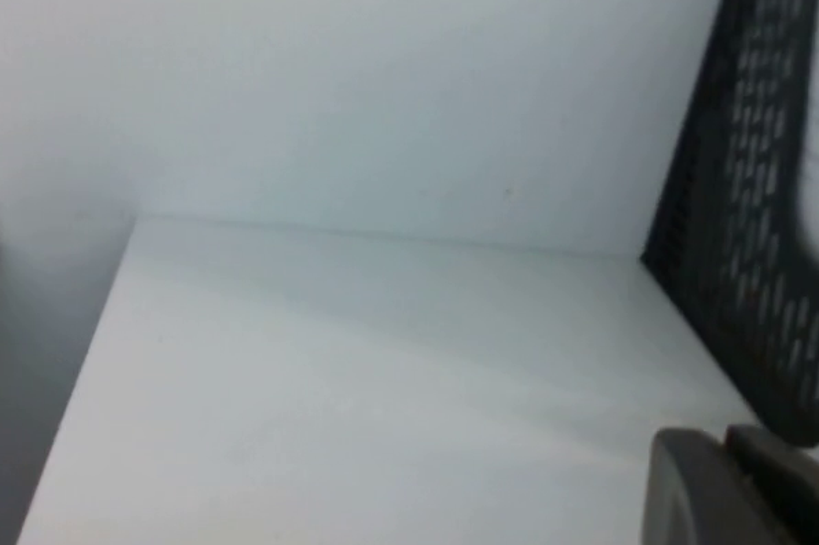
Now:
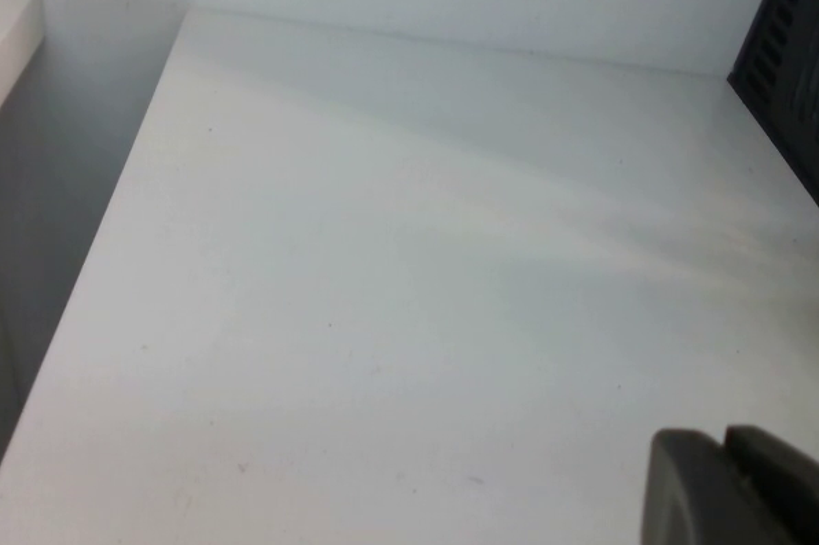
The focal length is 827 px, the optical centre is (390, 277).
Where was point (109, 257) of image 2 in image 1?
[55, 484]
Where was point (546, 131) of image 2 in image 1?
[474, 321]
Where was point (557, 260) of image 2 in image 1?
[486, 456]
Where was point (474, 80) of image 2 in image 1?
[407, 273]
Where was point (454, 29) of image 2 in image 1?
[387, 225]
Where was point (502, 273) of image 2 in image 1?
[434, 474]
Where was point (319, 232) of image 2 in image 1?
[260, 442]
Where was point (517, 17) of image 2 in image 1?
[444, 213]
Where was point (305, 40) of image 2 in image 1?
[249, 242]
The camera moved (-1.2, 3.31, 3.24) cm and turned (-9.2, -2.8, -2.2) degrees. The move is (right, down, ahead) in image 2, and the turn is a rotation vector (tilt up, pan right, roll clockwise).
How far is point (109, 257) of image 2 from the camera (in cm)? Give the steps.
Same point in image 1: (55, 484)
Lens distortion: small
With the camera's turn undone = (55, 484) rotated by (9.2, 2.8, 2.2) degrees = (104, 333)
Parallax in y = 333 − 257 = 76 px
Pixels from centre = 333 − 277 = 56 px
Depth = (focal length × move down − pixels from centre × move ahead) / parallax = (827 × 3.31 − 56 × 3.24) / 76 = (2737.37 − 181.44) / 76 = 2555.93 / 76 = 33.6 cm
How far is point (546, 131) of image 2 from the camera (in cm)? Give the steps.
Same point in image 1: (474, 321)
Lens distortion: small
With the camera's turn undone = (474, 321) rotated by (9.2, 2.8, 2.2) degrees = (516, 192)
Parallax in y = 192 − 131 = 61 px
Pixels from centre = 192 − 277 = -85 px
Depth = (focal length × move down − pixels from centre × move ahead) / parallax = (827 × 3.31 − (-85) × 3.24) / 61 = (2737.37 − (-275.4)) / 61 = 3012.77 / 61 = 49.4 cm
